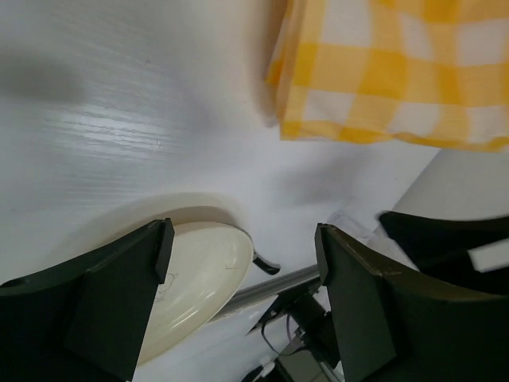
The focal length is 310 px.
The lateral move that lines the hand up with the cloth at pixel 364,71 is 0.066 meters right.
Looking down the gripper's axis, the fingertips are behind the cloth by 0.078 meters.
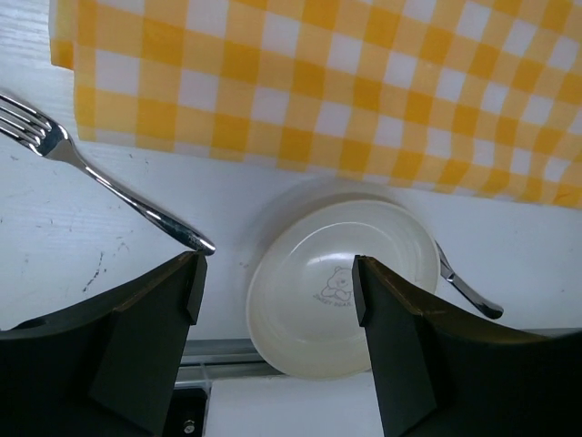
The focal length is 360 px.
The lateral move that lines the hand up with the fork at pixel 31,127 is 0.173 meters left.
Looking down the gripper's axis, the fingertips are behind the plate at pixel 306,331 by 0.067 meters.
